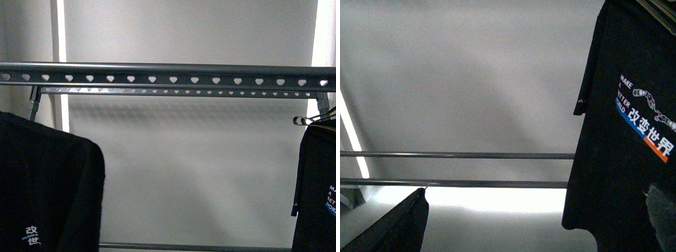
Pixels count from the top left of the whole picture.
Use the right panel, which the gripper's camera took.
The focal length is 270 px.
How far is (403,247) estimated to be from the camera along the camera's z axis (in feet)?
0.271

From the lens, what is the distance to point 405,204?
0.275 ft

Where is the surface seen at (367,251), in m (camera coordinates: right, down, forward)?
(-0.037, 0.033, 0.069)

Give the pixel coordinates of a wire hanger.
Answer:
(648, 5)

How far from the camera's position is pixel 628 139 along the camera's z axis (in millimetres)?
601

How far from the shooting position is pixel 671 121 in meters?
0.473

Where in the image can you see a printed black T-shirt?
[642,169]

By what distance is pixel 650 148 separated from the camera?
0.534 metres

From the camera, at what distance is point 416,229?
89mm

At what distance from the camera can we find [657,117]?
0.504 metres

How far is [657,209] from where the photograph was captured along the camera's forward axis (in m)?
0.091

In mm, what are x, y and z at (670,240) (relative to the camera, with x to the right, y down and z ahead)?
(53, 37, 85)
